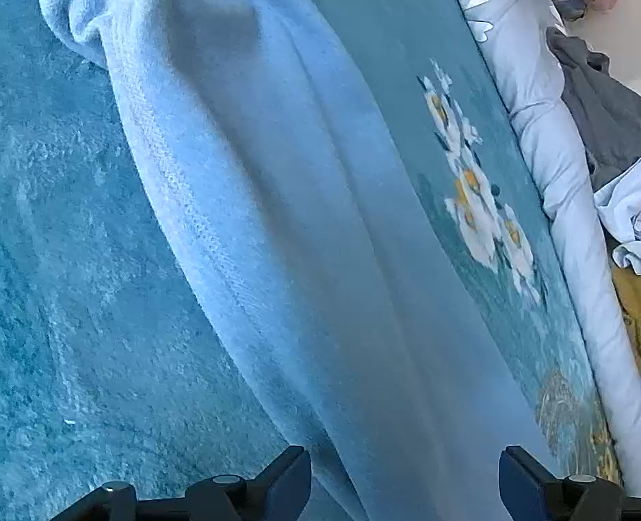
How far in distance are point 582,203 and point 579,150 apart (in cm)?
6.3

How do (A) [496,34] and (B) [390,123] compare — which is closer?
(B) [390,123]

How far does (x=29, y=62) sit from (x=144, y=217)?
69 millimetres

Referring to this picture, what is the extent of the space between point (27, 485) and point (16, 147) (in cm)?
9.5

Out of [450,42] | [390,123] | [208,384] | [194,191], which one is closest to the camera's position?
[194,191]

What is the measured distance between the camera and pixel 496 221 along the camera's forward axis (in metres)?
0.417

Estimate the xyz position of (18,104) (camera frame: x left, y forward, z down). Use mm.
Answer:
(96, 136, -51)

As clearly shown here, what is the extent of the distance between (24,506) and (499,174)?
17.84 inches

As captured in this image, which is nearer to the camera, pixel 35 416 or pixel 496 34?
pixel 35 416

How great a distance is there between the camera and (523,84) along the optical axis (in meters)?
0.507

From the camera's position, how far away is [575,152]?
20.16 inches

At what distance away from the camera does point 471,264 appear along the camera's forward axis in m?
0.353

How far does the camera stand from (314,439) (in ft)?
0.568

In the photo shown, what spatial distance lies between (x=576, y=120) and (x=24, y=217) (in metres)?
0.588

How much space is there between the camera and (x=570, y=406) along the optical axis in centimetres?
43.6

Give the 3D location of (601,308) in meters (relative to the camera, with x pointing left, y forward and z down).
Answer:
(-0.313, 0.510, 0.048)

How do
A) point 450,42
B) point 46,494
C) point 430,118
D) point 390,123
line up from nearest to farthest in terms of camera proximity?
1. point 46,494
2. point 390,123
3. point 430,118
4. point 450,42

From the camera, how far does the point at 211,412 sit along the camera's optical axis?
6.28 inches

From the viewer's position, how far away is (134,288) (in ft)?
0.503

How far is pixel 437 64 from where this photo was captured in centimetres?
42.8

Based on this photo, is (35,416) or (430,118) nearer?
(35,416)

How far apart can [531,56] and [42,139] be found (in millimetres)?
515

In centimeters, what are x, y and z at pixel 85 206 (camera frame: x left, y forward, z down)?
(7.4, 14.8, -1.9)
